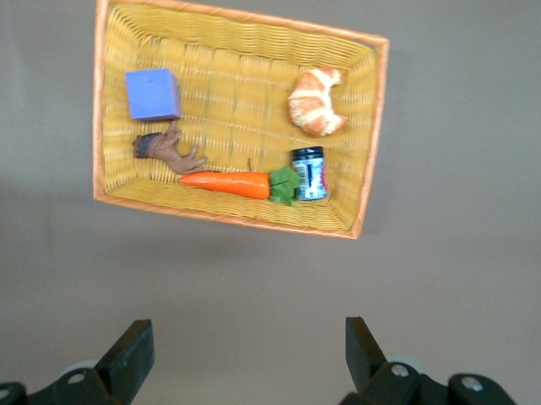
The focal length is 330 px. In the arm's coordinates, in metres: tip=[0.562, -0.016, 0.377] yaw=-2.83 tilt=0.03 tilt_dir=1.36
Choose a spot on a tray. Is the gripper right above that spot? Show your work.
Tray: at (228, 218)
Where the gripper would land: (266, 211)
Gap right in the picture ≈ -0.056 m
Gap up in the picture ≈ -0.006 m
Picture right, in the arm's axes = (cos(yaw), sin(yaw)) = (cos(-2.83), sin(-2.83)) = (-0.952, -0.307)
Picture up, in the arm's axes = (-sin(yaw), cos(yaw)) = (0.307, -0.952)
Move = gap right · picture right + gap up · picture up = -0.056 · (-0.952, -0.307) + (-0.006) · (0.307, -0.952) = (0.051, 0.023) m
New position = tip + move = (0.562, -0.016) + (0.051, 0.023) = (0.613, 0.007) m
Distance to move = √(0.051² + 0.023²) = 0.056 m
Lined up (within 0.02 m)? 0.056 ≥ 0.02, so no
